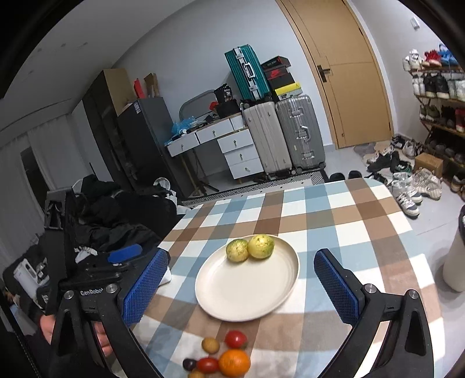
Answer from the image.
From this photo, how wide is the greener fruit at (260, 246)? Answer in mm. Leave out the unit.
49
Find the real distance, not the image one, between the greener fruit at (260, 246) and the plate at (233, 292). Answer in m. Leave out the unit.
0.099
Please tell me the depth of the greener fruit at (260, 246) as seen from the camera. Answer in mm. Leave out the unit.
318
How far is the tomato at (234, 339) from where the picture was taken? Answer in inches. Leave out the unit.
7.4
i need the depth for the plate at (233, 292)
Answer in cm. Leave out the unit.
29.2
